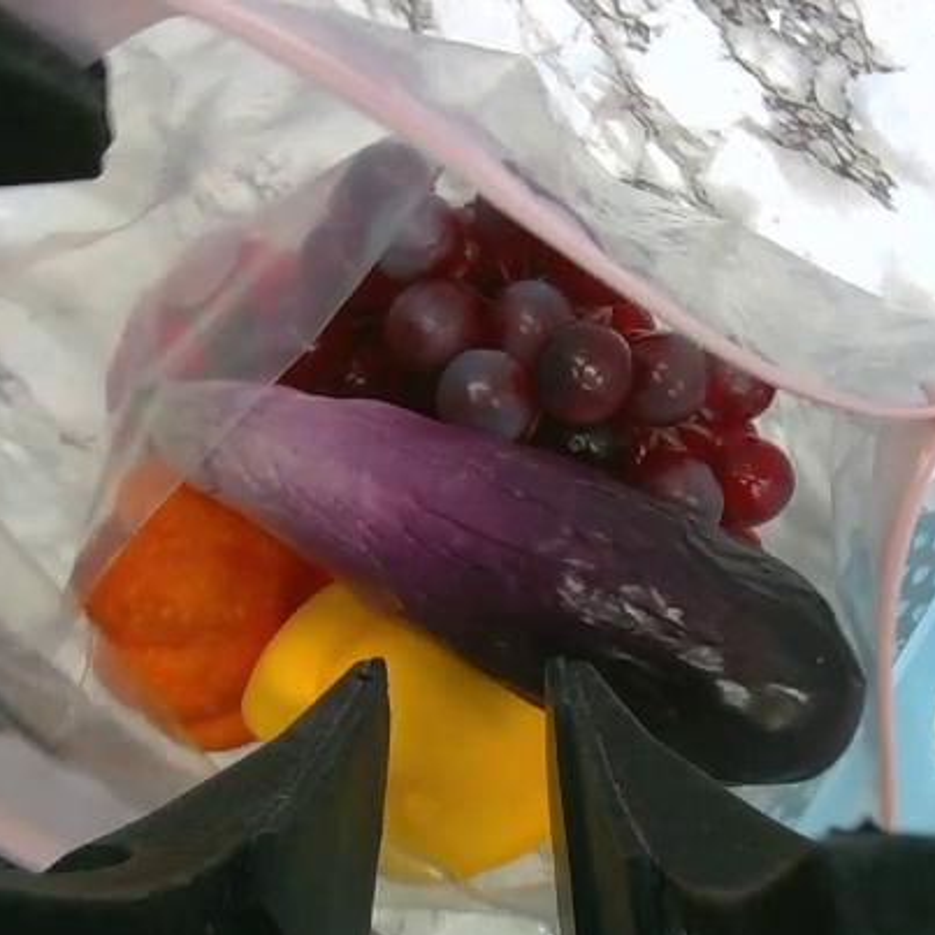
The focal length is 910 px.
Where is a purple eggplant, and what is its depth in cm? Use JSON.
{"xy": [504, 546], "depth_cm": 15.6}
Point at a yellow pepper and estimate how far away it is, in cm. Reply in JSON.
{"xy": [467, 743], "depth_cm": 18.0}
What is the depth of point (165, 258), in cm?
36.2
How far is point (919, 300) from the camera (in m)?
0.386
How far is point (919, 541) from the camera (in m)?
0.357
